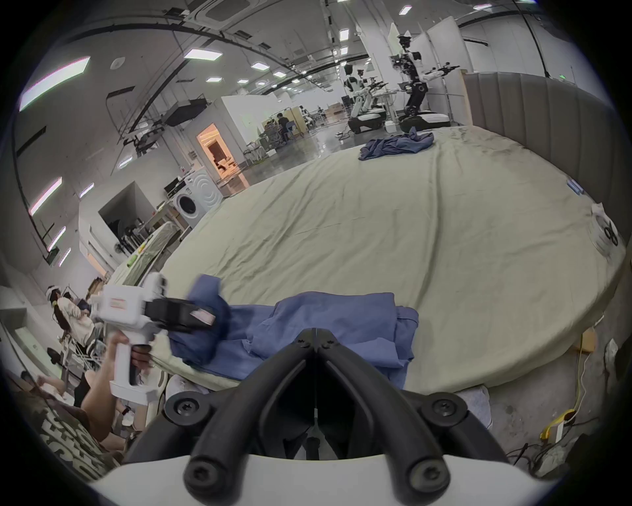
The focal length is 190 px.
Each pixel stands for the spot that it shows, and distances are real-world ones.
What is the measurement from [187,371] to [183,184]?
3.00 meters

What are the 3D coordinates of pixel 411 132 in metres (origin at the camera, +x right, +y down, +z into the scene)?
(0.442, -0.558, 0.673)

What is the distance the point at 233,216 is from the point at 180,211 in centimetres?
268.7

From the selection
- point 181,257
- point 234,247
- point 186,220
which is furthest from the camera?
point 186,220

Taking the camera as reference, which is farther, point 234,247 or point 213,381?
point 234,247

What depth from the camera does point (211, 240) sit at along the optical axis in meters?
0.76

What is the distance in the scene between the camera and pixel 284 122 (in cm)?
592.4

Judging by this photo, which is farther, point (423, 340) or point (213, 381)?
point (213, 381)

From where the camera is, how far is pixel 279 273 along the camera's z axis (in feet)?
1.32

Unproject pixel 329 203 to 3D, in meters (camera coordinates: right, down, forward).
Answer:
(0.042, -0.152, 0.550)

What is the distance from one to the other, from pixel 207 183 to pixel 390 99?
386.0cm

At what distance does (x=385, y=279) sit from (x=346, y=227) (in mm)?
180

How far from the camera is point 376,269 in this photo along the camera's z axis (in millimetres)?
311

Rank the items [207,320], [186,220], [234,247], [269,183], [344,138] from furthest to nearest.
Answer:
[344,138] → [186,220] → [269,183] → [234,247] → [207,320]

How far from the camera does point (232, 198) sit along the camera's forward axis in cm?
119.6

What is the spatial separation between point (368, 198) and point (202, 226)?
1025 mm

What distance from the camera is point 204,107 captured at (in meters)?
5.07

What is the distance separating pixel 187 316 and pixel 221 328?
0.07 metres

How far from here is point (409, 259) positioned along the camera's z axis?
0.30 m

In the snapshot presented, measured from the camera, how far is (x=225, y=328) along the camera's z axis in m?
0.29

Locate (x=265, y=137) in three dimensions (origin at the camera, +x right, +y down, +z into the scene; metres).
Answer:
(-1.898, -4.389, 6.046)

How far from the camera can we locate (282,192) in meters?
0.81

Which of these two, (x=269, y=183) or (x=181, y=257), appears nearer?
(x=181, y=257)
